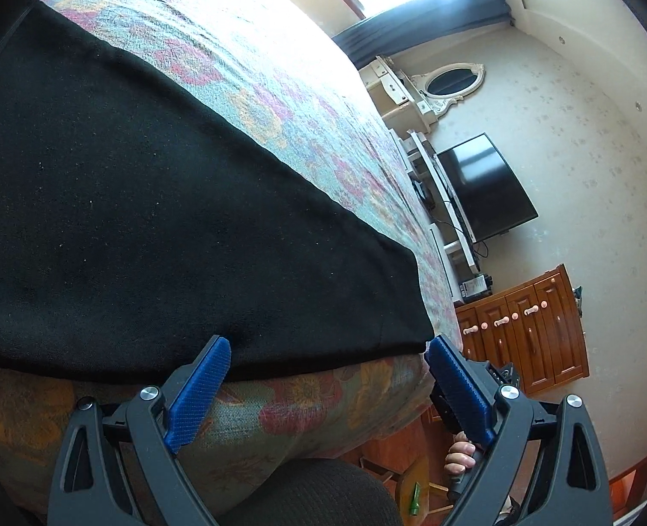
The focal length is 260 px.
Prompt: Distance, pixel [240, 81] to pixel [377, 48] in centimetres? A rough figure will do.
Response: 316

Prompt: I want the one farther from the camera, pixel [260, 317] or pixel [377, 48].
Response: pixel [377, 48]

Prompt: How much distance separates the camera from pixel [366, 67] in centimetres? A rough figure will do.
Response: 243

